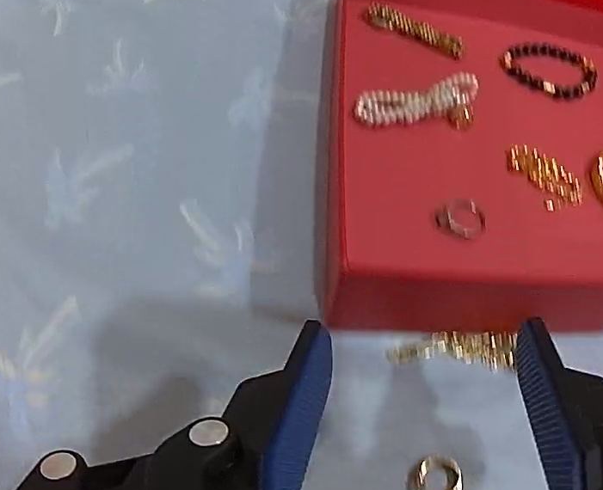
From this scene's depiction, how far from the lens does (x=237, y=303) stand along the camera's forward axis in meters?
0.208

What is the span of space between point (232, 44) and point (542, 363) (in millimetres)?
257

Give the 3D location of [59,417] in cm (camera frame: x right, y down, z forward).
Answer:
(-9.2, 6.4, 17.6)

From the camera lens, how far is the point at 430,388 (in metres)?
0.194

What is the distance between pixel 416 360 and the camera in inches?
7.89

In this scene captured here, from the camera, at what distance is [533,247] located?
0.233 m

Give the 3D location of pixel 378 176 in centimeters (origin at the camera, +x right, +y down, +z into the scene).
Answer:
(3.6, -3.2, 24.7)

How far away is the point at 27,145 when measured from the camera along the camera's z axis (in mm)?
240

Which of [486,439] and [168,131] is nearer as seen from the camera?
[486,439]

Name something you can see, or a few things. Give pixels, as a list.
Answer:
- red tray [550, 306]
- gold chain [456, 349]

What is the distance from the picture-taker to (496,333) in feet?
0.672

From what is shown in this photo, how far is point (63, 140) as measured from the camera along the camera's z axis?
9.58 inches

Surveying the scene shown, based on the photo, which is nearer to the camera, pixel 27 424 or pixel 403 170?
pixel 27 424

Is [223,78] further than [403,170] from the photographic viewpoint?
Yes

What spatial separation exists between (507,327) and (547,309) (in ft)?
0.066

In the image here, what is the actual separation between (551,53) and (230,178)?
0.239 meters

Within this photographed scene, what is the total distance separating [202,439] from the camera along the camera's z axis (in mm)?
80

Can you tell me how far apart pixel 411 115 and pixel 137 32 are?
17.3cm
